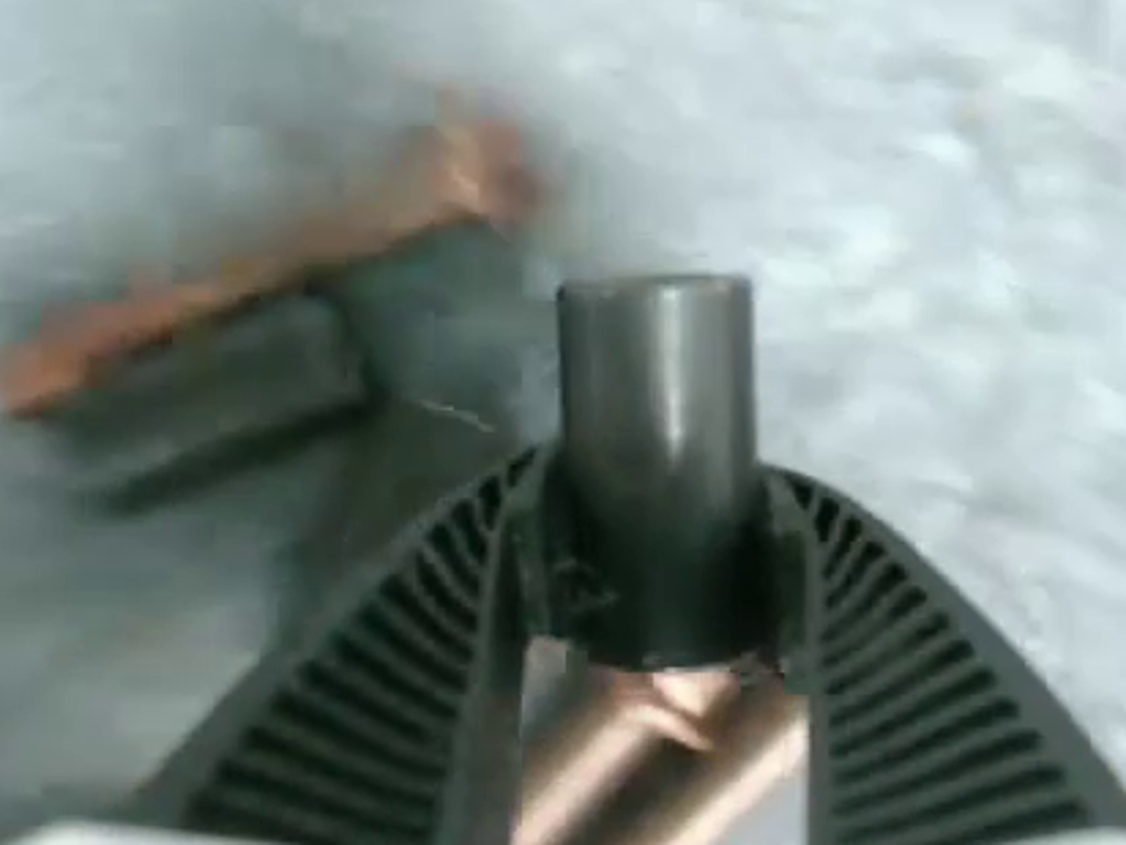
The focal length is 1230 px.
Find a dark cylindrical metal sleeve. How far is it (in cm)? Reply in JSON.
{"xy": [657, 463], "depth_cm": 11.7}
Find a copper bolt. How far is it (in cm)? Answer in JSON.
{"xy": [608, 736], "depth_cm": 14.0}
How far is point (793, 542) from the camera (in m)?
0.115
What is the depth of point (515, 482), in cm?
12.1
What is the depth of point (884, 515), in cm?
15.7
